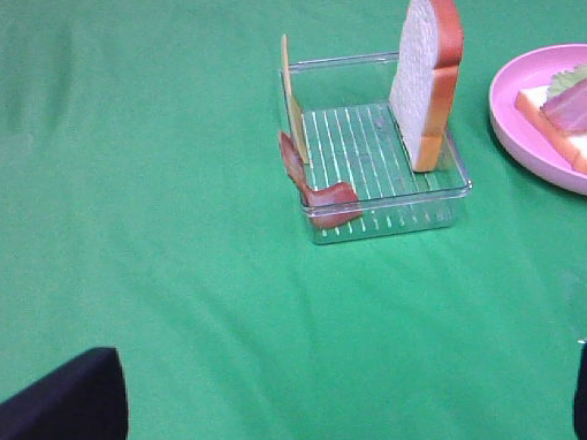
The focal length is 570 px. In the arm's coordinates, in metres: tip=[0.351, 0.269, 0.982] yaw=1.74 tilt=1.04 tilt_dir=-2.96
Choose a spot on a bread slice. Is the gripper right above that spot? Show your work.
Bread slice: pixel (431, 43)
Where the gripper would land: below the image
Error right in the image ~ 0.061 m
Error up in the image ~ 0.342 m
Image right, in the arm's axes = (cos(yaw), sin(yaw)) = (cos(1.74), sin(1.74)) = (-0.168, 0.986)
Image up, in the arm's axes = (-sin(yaw), cos(yaw)) = (-0.986, -0.168)
Move = error right * image right + error up * image up = 0.061 * (-0.168, 0.986) + 0.342 * (-0.986, -0.168) = (-0.347, 0.003) m
Goal = tip + move = (0.351, 0.269) + (-0.347, 0.003) = (0.004, 0.272) m
Distance to move = sqrt((-0.347)**2 + 0.003**2) = 0.347 m
Lined up (within 0.02 m)? 0.347 >= 0.02, so no
